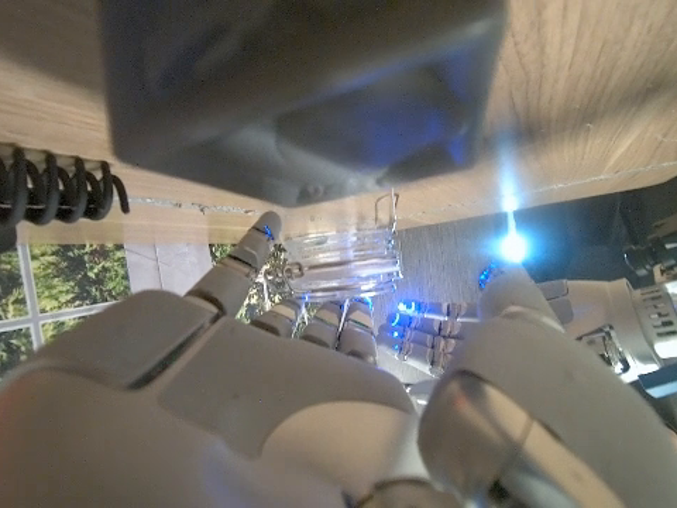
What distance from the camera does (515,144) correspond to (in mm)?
231

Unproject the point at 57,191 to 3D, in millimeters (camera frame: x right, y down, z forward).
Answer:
(-139, -28, 156)

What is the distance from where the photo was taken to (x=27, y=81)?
0.106 meters

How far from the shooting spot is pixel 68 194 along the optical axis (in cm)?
16.2

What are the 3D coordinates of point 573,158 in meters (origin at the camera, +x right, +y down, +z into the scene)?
(0.212, -0.079, 0.291)

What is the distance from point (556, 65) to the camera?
13.2 cm

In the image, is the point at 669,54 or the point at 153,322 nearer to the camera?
the point at 153,322

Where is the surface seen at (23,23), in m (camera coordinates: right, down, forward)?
(-0.084, -0.057, 0.086)

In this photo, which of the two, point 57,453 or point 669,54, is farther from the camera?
point 669,54

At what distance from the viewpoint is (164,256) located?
0.543m

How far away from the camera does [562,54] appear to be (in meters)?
0.124

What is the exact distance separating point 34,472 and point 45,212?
16.0 centimetres

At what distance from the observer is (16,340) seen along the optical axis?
38.0 cm

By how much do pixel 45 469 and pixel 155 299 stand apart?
3.3 centimetres

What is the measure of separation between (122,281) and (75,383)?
1.706 feet

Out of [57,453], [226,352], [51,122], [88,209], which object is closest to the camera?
[57,453]

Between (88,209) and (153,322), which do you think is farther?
(88,209)

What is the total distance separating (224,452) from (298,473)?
13mm

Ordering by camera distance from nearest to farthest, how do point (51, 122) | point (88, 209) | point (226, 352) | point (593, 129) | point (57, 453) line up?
point (57, 453)
point (226, 352)
point (51, 122)
point (88, 209)
point (593, 129)

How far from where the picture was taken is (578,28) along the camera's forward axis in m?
0.111

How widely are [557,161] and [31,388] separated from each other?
36.4 cm

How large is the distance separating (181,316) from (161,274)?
0.536 meters

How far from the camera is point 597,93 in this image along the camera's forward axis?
16.6 centimetres
